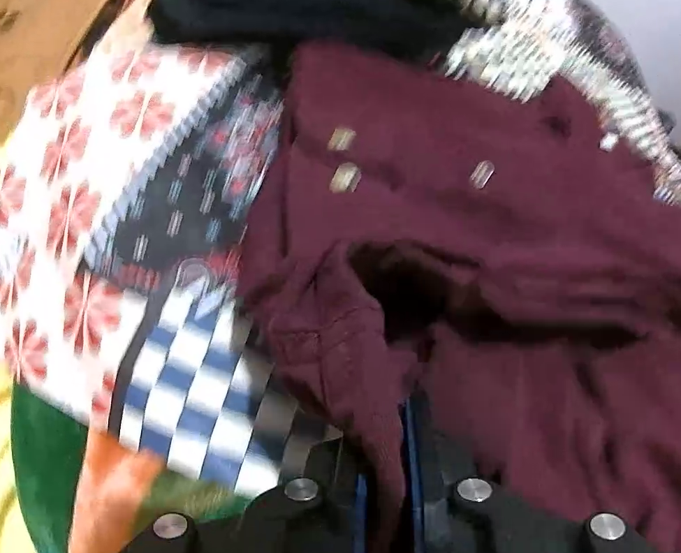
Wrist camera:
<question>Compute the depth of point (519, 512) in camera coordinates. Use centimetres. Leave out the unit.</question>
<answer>6.5</answer>
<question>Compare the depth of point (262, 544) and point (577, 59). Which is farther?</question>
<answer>point (577, 59)</answer>
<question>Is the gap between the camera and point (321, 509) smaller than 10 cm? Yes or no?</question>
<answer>yes</answer>
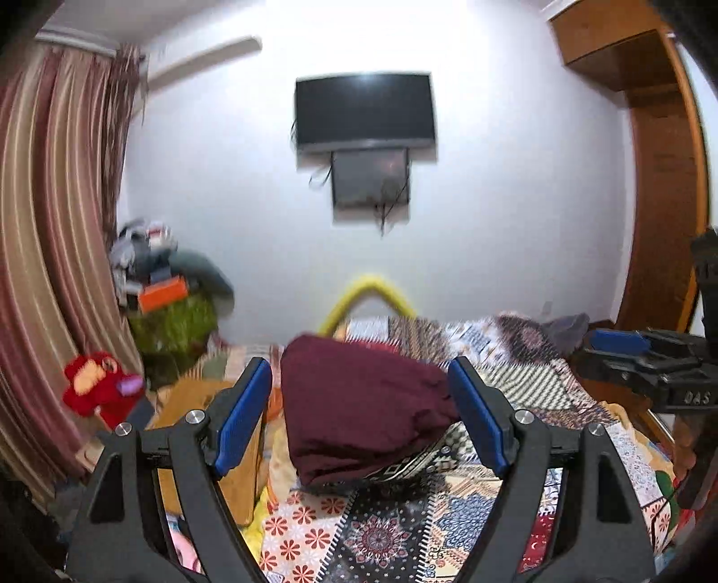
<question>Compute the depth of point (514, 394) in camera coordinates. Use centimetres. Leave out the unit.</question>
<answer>60.5</answer>
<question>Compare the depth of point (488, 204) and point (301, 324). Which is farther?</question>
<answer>point (301, 324)</answer>
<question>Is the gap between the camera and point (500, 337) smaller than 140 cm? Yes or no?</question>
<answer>yes</answer>
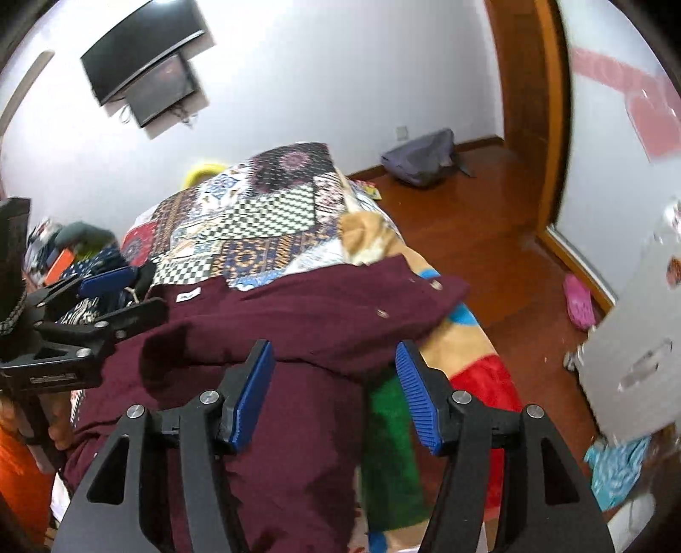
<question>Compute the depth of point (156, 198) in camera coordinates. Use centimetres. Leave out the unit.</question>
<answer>136.3</answer>
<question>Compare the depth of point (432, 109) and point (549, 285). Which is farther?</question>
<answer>point (432, 109)</answer>
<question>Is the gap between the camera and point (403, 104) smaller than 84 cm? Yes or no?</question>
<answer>no</answer>
